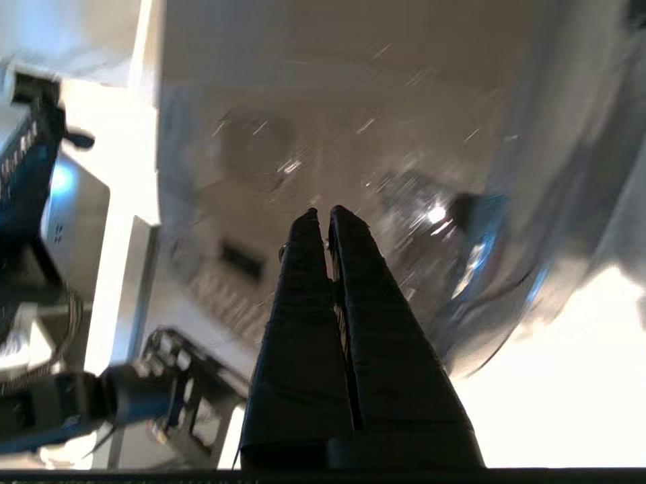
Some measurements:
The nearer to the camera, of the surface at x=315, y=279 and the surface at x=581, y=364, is the surface at x=315, y=279.
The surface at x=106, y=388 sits 21.4 inches from the camera.
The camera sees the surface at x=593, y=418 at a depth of 11.0 inches.
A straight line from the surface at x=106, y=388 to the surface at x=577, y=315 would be 20.9 inches long.
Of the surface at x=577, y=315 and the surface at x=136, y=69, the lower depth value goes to the surface at x=577, y=315.
